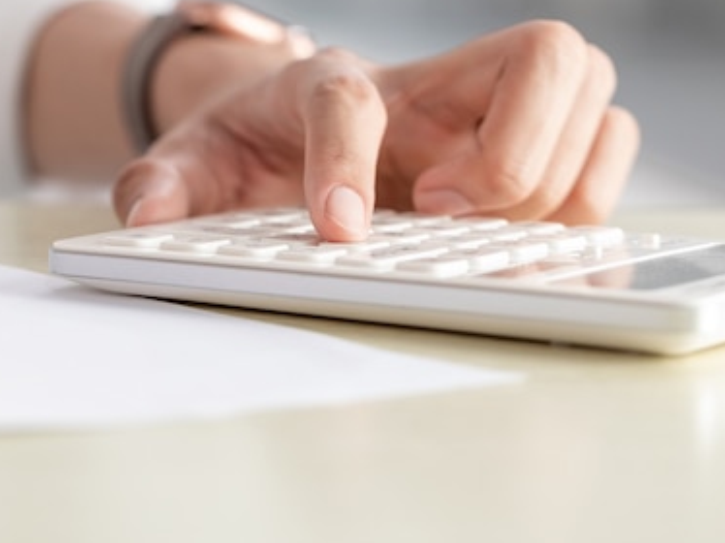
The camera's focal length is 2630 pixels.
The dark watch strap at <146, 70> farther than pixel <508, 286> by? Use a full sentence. Seen from the camera, the dark watch strap at <146, 70> lies further off than pixel <508, 286> by about 23 centimetres.
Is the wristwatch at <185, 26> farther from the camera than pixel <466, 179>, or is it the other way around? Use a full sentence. Comparing the wristwatch at <185, 26> with pixel <466, 179>, the object at greater depth is the wristwatch at <185, 26>.
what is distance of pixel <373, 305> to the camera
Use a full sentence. The picture puts pixel <373, 305> at a depth of 42 centimetres.
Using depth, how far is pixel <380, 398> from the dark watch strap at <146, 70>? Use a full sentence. From pixel <380, 398> to the dark watch strap at <146, 70> it is 27 centimetres.
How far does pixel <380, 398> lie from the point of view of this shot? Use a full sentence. Pixel <380, 398> sits 38 centimetres from the camera.
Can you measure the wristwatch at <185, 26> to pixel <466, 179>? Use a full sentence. The direct distance between the wristwatch at <185, 26> and pixel <466, 179> works out to 16 centimetres.
